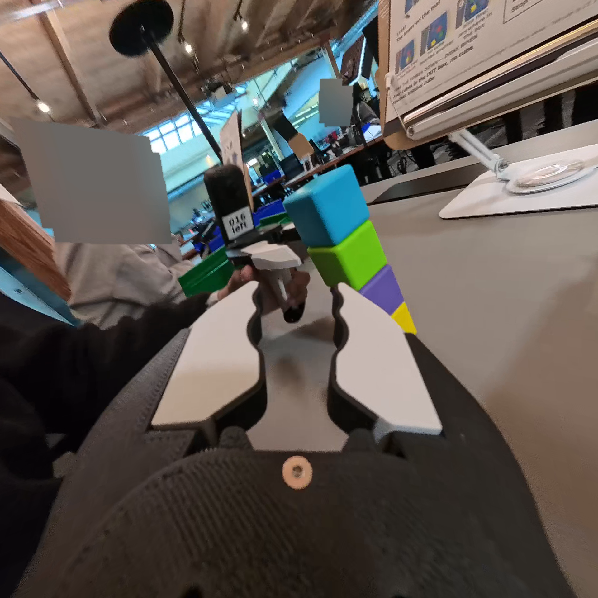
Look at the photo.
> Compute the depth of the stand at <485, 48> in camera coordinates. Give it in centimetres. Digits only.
25.1
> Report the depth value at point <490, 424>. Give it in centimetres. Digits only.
6.4
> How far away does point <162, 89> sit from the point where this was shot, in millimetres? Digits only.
4973
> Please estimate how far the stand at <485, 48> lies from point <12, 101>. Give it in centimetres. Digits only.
586.1
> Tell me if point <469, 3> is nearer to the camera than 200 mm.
Nope.
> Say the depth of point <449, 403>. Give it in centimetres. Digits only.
6.9
